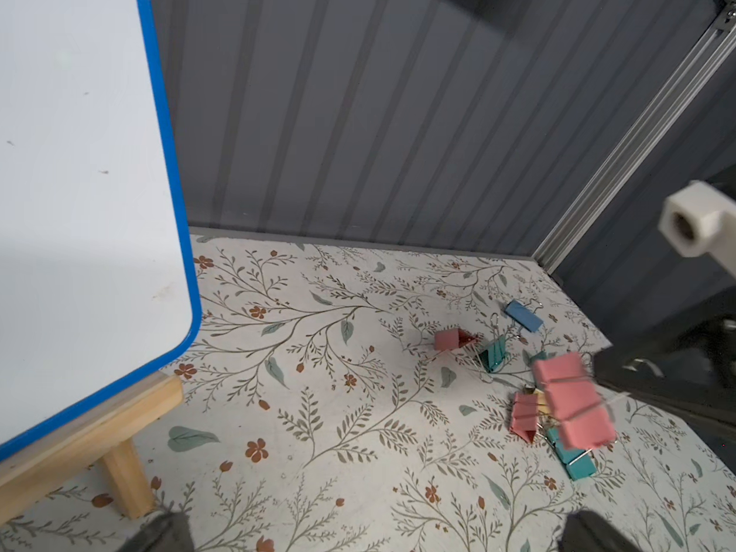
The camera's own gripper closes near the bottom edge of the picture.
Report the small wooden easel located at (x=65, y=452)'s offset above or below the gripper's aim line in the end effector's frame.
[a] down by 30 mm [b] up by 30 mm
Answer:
[a]
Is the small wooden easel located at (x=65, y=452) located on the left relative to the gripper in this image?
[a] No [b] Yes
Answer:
[b]
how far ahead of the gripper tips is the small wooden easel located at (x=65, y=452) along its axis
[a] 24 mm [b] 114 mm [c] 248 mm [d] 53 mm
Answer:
[d]
